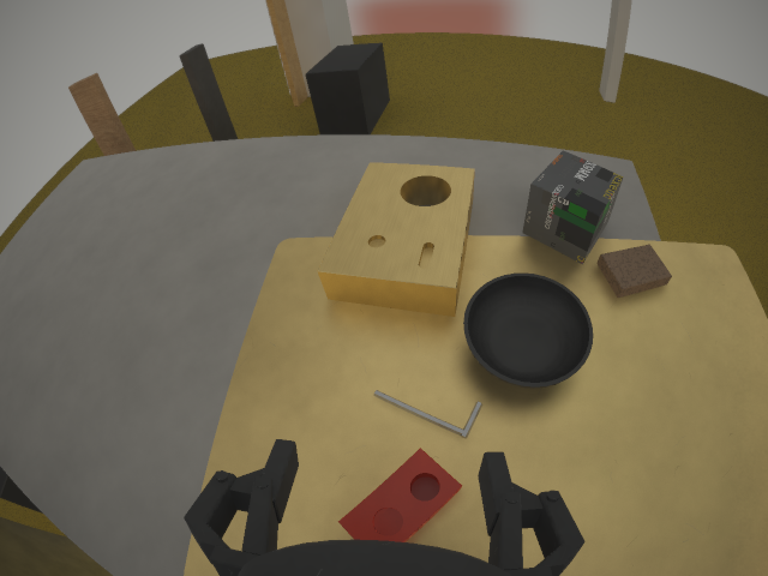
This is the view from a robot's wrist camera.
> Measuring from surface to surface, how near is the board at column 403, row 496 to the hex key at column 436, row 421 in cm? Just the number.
2
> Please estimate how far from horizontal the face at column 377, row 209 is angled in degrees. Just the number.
0
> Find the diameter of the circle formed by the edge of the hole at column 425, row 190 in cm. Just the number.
5
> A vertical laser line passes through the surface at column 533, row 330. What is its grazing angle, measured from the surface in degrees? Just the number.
90
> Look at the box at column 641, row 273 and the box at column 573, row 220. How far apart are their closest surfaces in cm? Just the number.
1
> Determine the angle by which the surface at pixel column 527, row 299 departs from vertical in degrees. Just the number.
47
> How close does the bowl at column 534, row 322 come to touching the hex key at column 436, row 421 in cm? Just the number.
2
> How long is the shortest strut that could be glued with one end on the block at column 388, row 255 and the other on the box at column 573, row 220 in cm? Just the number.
5
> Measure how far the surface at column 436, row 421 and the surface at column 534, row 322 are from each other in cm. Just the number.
11
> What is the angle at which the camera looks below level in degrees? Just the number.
51
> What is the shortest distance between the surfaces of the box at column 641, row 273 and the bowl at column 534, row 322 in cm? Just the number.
6
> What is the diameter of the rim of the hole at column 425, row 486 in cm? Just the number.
2
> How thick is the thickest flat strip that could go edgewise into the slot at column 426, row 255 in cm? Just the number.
1
